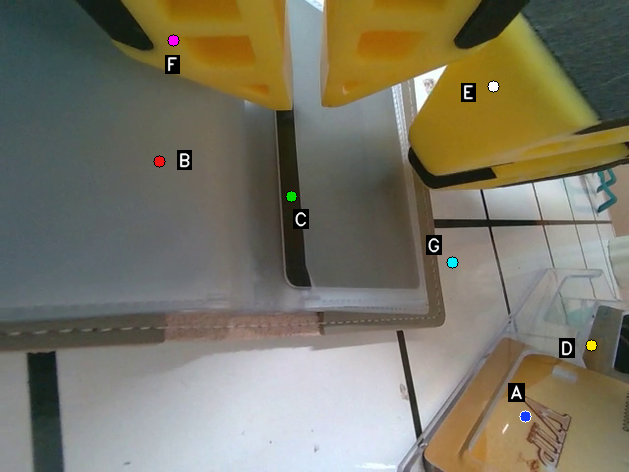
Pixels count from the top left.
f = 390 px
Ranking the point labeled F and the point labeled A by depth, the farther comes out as the point labeled A.
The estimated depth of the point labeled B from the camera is 7 cm.
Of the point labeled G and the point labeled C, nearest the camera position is the point labeled C.
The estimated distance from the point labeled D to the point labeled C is 19 cm.
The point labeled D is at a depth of 19 cm.
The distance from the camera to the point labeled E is 9 cm.
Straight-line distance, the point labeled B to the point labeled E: 7 cm.
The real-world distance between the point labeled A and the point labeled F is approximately 16 cm.
